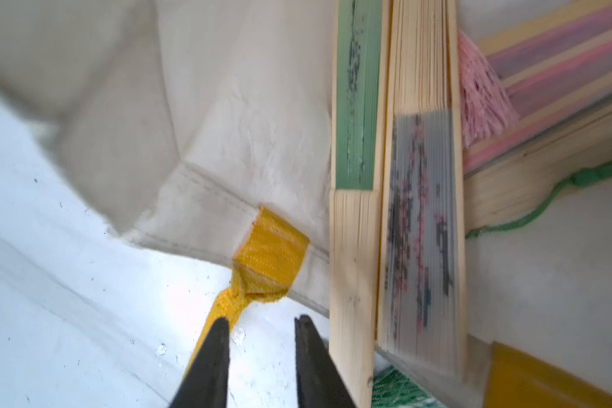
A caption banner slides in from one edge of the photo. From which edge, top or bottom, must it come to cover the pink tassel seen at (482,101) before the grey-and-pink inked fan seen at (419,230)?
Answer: top
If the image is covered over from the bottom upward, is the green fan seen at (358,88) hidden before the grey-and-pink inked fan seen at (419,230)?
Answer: no
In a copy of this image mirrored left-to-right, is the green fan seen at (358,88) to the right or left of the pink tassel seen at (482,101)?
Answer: right
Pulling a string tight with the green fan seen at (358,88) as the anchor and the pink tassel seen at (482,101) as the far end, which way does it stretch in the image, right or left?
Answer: right
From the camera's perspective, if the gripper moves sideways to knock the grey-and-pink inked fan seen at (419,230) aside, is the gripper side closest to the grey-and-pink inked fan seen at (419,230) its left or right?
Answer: right
